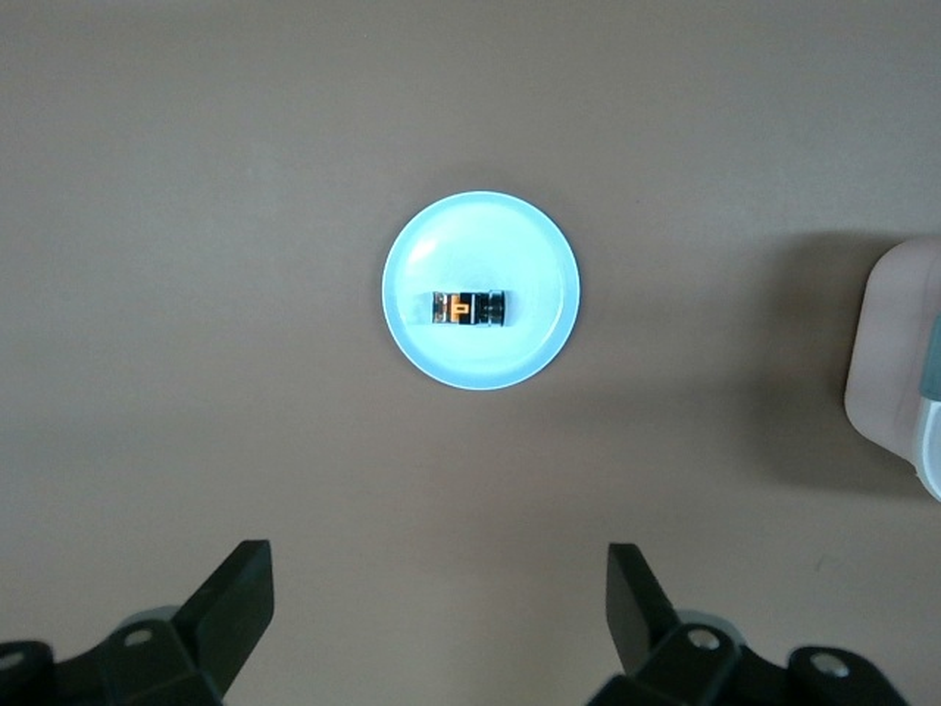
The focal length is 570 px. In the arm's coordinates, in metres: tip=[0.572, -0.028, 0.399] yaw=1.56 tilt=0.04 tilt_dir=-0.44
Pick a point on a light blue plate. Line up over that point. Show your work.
Light blue plate: pixel (475, 241)
Spot straight below the gripper: (471, 373)
Gap right in the image ≈ 0.006 m
Gap up in the image ≈ 0.127 m
Image right, in the arm's axes = (cos(yaw), sin(yaw)) = (cos(1.56), sin(1.56)) = (0.011, 1.000)
Image up, in the arm's axes = (-sin(yaw), cos(yaw)) = (-1.000, 0.011)
Move = gap right × image right + gap up × image up = 0.006 × (0.011, 1.000) + 0.127 × (-1.000, 0.011) = (-0.127, 0.007) m
Goal = tip + move = (0.572, -0.028) + (-0.127, 0.007) = (0.445, -0.021) m
Length of the move = √((-0.127)² + 0.007²) = 0.127 m
Lined up to begin with (within 0.02 m)? 0.127 ≥ 0.02, so no
